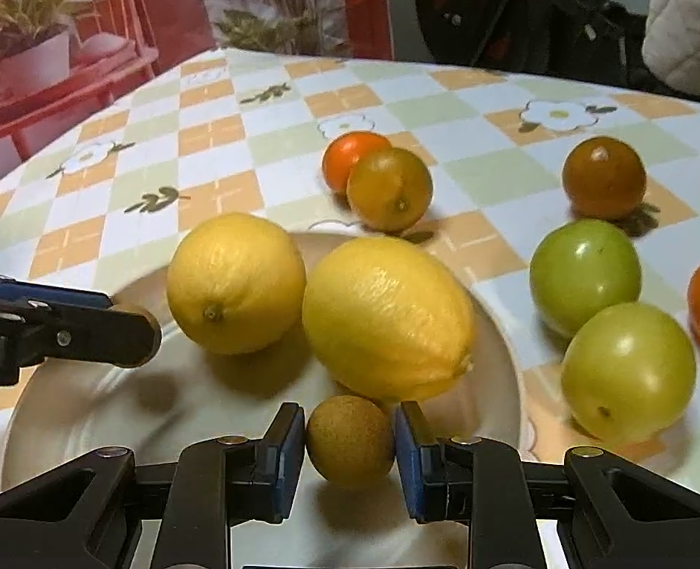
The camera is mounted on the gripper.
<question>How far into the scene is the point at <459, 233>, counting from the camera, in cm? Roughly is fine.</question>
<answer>That's 28 cm.</answer>
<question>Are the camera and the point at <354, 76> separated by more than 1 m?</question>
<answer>Nope</answer>
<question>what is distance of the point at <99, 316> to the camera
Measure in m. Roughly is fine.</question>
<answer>0.17 m from the camera.</answer>
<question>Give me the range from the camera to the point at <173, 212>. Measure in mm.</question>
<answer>I'd say 347 mm.</answer>
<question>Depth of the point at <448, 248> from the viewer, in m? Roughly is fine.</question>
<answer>Approximately 0.27 m.</answer>
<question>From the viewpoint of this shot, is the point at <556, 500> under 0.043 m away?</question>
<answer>Nope</answer>
